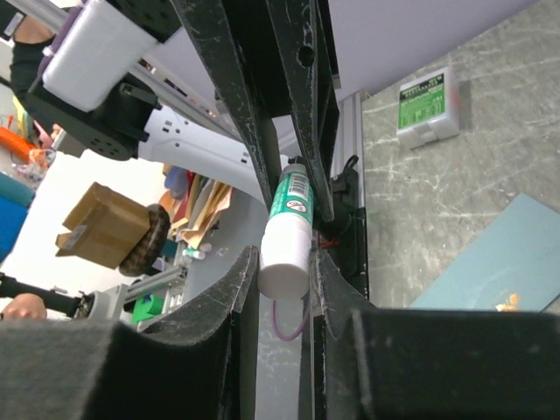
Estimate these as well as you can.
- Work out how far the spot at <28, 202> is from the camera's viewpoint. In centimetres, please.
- 249.2 centimeters
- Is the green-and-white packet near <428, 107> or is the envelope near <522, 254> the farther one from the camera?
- the green-and-white packet
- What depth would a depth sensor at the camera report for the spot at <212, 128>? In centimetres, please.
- 82.6 centimeters
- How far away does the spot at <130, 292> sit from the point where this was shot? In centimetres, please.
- 106.9 centimeters
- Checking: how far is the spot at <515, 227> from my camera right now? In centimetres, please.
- 42.5 centimeters
